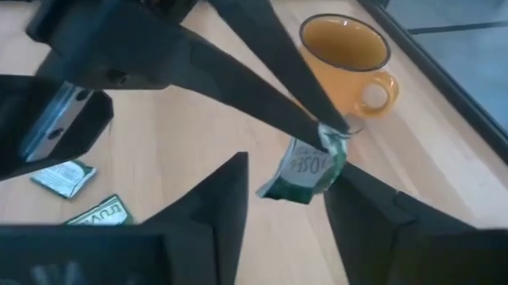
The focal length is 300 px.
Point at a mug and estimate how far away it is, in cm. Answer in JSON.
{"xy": [344, 49], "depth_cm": 38.1}
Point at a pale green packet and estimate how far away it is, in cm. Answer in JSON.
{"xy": [308, 172], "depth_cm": 9.6}
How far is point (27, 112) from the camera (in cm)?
10.7
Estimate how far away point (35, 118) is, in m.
0.111
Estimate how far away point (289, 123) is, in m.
0.093
